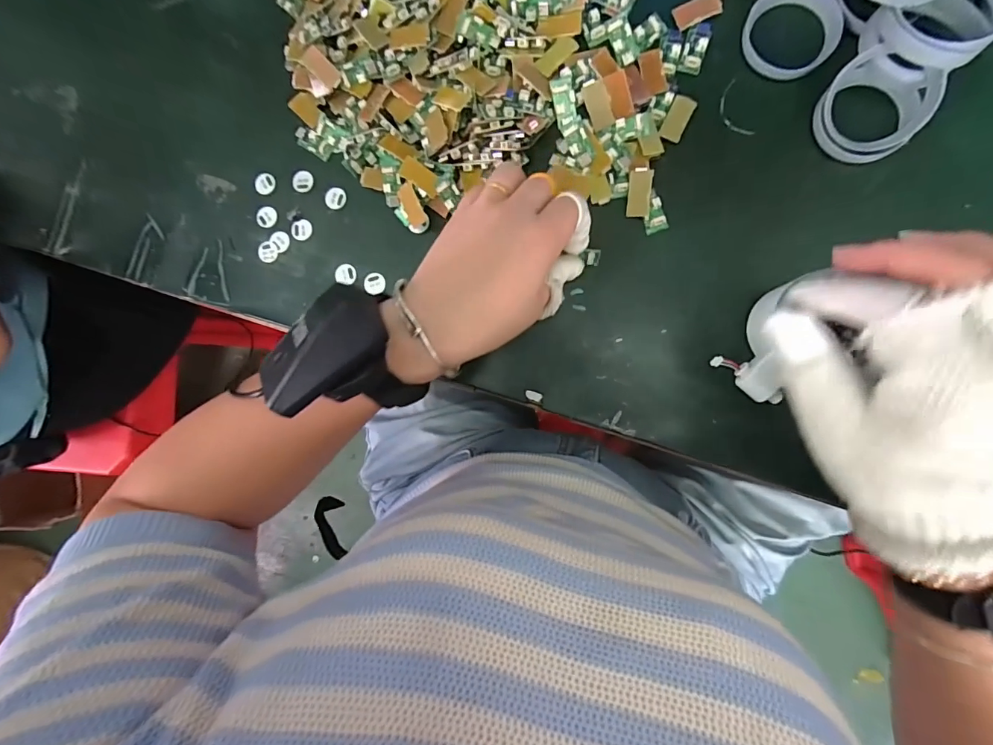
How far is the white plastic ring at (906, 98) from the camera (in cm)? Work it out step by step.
Edge pixels: (839, 161), (932, 68)
Physical span ≈ 8.4 cm
Span in pixels = √((932 - 839)² + (161 - 68)²) = 132 px
Focal length ≈ 450 px
Depth = focal length · physical span / span in pixels = 450 · 8.4 / 132 = 28.6 cm
